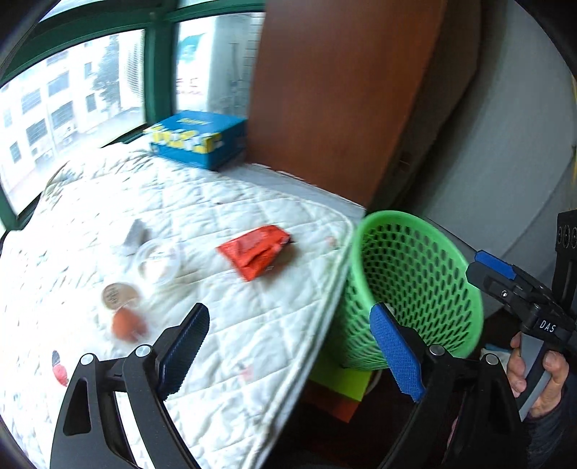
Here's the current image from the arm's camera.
- Find a brown wooden panel. Give the pixel, then the depth in cm.
- (x=335, y=101), 32 cm
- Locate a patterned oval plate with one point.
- can't see any patterned oval plate
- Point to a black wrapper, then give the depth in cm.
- not found
- Find a red wrapper and give the pixel.
- (x=254, y=254)
